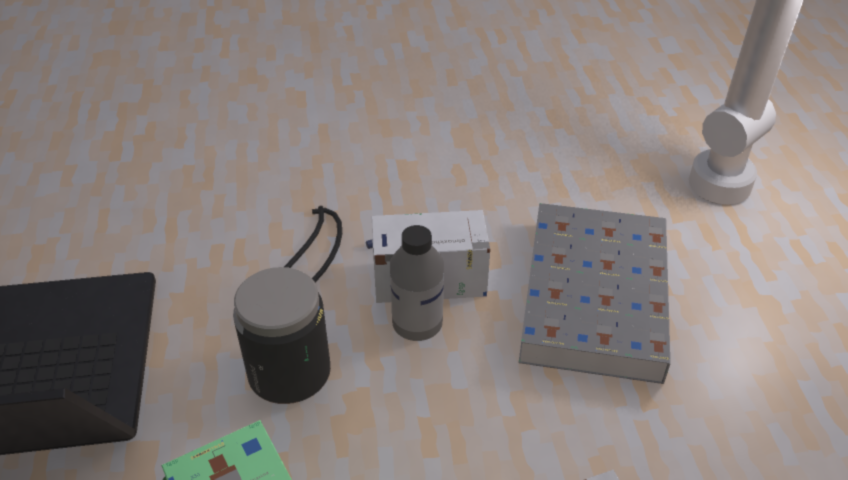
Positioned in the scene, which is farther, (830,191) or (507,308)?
(830,191)

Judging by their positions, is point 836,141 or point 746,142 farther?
point 836,141

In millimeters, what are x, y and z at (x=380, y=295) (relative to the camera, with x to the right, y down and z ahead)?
(-48, 61, 942)

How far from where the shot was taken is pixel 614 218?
1001 millimetres

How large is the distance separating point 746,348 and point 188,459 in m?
0.602

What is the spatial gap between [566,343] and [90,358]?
0.489 meters

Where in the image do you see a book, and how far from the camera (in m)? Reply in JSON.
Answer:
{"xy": [598, 294], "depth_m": 0.914}

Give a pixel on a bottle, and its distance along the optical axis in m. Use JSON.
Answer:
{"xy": [417, 286], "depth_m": 0.853}

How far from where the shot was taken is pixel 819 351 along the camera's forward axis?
0.901 meters

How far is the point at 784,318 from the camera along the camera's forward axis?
0.934 m

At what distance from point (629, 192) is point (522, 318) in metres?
0.262

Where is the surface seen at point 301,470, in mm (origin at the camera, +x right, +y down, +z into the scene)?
(-115, 216, 799)

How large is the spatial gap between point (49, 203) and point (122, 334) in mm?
271

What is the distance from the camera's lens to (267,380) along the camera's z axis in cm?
82.2

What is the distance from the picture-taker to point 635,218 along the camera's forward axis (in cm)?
100.1

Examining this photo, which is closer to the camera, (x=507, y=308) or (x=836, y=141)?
(x=507, y=308)

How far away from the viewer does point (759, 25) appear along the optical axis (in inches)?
36.22

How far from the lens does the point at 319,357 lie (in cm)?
82.9

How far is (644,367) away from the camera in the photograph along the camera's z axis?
861 millimetres
